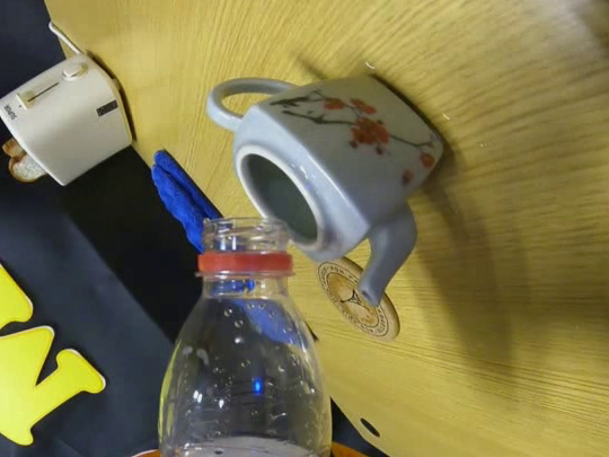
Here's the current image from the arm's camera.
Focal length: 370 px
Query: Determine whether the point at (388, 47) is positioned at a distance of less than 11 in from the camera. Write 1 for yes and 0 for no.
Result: 1
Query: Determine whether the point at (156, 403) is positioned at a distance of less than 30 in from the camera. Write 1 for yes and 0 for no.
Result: 1
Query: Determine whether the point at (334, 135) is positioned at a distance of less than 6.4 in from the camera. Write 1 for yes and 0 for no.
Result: 1
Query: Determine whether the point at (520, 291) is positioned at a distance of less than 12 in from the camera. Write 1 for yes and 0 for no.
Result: 1
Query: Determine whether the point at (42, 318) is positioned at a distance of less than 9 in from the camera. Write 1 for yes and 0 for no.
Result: 0
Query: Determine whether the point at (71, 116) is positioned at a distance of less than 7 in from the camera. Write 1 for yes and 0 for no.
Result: 0
